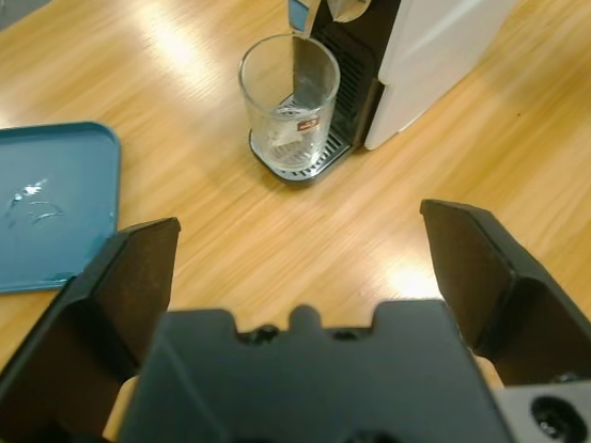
Taking depth into account, what's the distance between the point at 590,146 and the point at 22,165? Measure in inches. Just the number.
Answer: 23.6
Compared with the point at 62,145, is the white coffee machine at 450,28 closer to the camera? (yes/no)
Answer "NOT_FOUND" if you can't see it.
Answer: Yes
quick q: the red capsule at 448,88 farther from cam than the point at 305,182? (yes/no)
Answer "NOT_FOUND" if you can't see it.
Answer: NOT_FOUND
